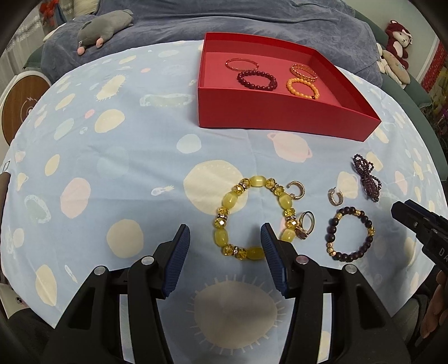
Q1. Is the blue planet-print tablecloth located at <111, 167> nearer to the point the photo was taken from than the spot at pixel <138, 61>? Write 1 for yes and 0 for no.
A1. 1

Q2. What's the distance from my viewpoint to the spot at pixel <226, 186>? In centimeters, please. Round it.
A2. 14 centimeters from the camera.

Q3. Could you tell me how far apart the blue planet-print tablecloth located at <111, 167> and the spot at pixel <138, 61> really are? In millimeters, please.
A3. They're about 271 millimeters apart.

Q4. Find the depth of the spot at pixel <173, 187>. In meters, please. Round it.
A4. The camera is 0.14 meters from the spot at pixel <173, 187>.

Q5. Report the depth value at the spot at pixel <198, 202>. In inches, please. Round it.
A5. Looks like 5 inches.

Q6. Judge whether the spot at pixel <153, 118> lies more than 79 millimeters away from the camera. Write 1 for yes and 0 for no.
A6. 1

